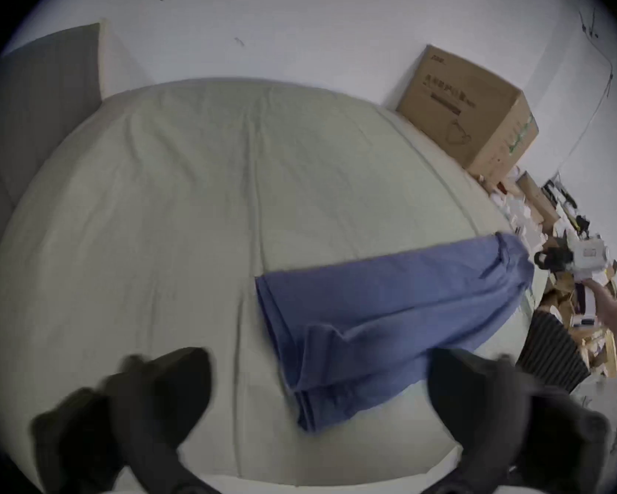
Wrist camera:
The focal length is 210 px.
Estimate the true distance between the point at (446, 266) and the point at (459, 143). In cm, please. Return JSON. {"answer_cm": 84.3}
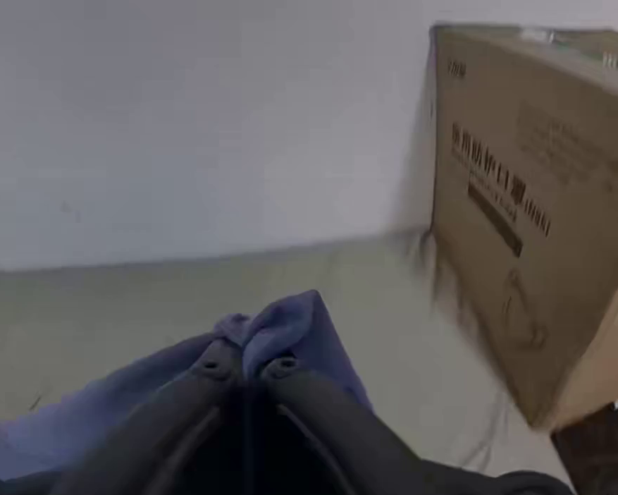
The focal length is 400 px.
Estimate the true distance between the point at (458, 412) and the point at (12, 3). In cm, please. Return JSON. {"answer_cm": 118.5}
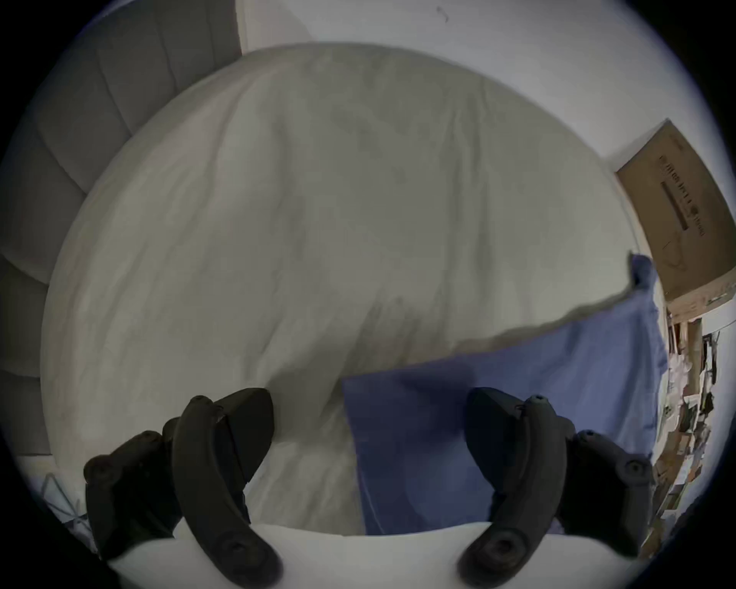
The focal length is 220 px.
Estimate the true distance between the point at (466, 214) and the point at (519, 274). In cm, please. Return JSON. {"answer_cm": 5.0}
